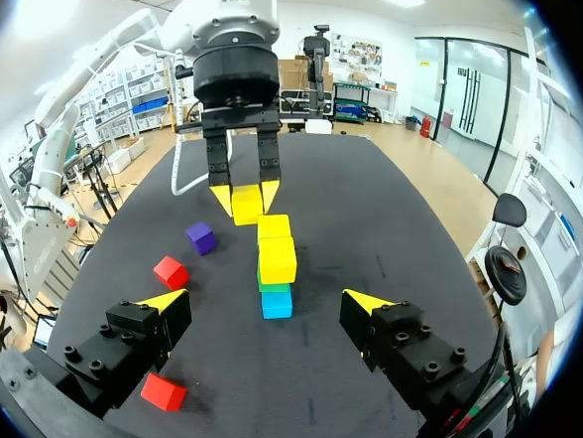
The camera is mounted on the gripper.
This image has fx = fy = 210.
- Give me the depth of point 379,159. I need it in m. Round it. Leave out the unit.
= 0.54
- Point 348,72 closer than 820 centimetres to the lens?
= yes
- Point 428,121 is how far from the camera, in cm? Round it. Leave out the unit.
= 323
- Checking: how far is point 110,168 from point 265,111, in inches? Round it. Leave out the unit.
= 118
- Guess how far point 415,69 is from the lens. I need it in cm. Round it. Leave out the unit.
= 309
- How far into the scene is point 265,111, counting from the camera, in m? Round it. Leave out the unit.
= 0.18
